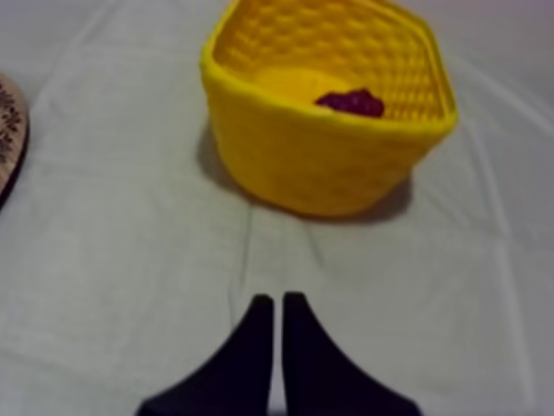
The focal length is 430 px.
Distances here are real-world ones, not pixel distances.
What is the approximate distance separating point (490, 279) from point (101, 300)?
0.295 metres

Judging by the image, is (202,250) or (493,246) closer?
(202,250)

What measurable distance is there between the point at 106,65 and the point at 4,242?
0.730 ft

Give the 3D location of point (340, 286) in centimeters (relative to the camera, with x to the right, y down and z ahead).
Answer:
(4.4, 5.4, 29.5)

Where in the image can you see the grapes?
[352, 103]

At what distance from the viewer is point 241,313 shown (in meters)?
0.270

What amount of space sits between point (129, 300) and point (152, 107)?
0.190m

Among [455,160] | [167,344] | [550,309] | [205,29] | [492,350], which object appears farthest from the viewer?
[205,29]

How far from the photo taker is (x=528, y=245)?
0.350m

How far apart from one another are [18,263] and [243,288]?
162mm

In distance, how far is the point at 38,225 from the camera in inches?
11.14

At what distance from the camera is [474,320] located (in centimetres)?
29.3

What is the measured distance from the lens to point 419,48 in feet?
1.209

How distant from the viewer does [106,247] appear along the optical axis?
283 mm

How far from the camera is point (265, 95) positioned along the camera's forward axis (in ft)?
0.789

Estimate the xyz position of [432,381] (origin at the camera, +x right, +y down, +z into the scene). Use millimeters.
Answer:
(104, 117, 259)

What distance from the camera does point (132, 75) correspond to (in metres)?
0.401
